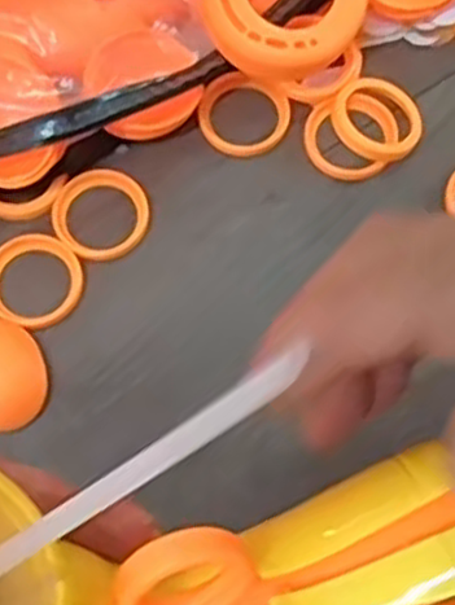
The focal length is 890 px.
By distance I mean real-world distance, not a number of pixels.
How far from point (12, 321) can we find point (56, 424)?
0.135 ft

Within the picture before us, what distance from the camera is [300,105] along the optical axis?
13.77 inches

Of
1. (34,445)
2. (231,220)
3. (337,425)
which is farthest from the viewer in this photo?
(231,220)

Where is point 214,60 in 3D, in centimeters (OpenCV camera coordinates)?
(-0.5, -8.7, 32.7)

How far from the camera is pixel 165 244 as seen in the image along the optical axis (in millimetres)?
331

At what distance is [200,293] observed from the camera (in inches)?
12.74

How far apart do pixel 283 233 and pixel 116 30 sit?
95mm

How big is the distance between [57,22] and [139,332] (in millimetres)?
114

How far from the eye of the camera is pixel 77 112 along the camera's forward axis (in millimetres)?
308

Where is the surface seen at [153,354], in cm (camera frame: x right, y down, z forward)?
(-2.6, 1.9, 31.7)

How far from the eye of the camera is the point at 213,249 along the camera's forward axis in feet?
1.083

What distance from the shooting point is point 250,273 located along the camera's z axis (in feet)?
1.068

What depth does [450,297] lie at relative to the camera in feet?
0.484

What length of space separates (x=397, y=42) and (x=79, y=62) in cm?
13.0

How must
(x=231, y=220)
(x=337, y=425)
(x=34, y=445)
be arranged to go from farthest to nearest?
(x=231, y=220), (x=34, y=445), (x=337, y=425)

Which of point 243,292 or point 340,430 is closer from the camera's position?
point 340,430

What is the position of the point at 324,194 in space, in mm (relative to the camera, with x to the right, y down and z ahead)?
(37, -41, 338)

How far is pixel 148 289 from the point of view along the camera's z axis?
1.067 ft

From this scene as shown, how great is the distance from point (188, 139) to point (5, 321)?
9.9 cm

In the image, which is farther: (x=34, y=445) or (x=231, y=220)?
(x=231, y=220)

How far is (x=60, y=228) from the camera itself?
1.087ft

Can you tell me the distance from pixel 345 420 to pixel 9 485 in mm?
84

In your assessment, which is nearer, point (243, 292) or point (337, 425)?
point (337, 425)
